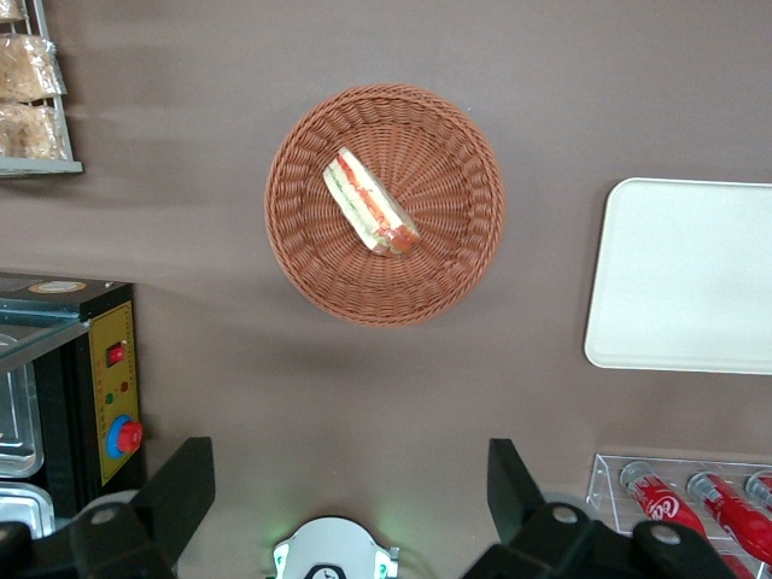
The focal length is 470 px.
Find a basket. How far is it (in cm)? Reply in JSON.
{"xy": [452, 229], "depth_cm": 61.7}
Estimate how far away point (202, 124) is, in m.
0.60
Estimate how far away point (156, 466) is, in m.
0.73
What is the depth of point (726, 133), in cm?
59.7
